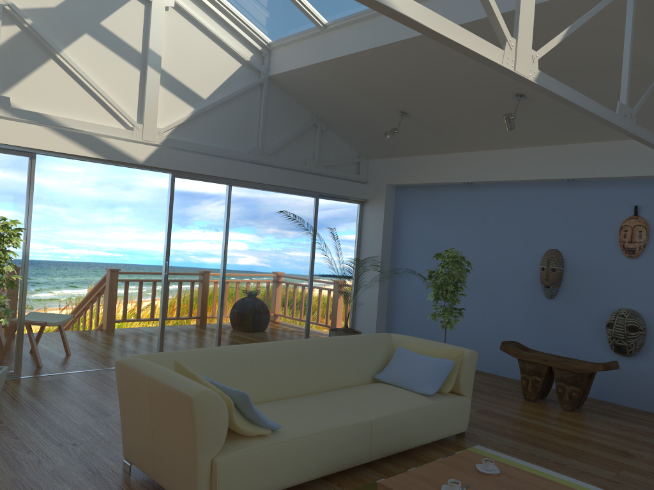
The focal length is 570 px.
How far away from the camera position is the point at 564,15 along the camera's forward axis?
4.22m

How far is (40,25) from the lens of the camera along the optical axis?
4.93 metres

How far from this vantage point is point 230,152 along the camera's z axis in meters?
6.27

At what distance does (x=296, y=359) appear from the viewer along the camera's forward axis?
3.87 meters

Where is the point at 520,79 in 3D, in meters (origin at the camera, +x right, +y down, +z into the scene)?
(0.94, -0.80, 2.75)

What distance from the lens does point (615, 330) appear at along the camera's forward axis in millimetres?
5393

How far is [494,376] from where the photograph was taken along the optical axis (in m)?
6.39

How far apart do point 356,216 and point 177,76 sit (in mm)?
3069

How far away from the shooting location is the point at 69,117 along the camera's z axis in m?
5.14

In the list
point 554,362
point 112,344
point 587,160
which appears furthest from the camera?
point 112,344

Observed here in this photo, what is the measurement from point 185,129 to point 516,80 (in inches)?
158

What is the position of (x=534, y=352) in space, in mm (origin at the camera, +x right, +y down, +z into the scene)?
(2044, 1062, 5587)

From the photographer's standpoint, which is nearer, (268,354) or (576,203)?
(268,354)

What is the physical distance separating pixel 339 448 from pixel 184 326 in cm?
325

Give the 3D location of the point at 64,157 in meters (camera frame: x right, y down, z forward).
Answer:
(-2.37, -0.80, 5.13)

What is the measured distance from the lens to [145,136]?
5573 mm

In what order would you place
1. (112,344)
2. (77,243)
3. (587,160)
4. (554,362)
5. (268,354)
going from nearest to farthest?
(268,354)
(554,362)
(587,160)
(112,344)
(77,243)

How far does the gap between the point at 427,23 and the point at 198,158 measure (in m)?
4.11

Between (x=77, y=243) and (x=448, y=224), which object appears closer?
(x=448, y=224)

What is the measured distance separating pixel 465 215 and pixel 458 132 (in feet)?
3.55

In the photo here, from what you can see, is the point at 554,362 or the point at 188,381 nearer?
the point at 188,381

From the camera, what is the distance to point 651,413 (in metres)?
5.25

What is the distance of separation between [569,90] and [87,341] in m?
5.84
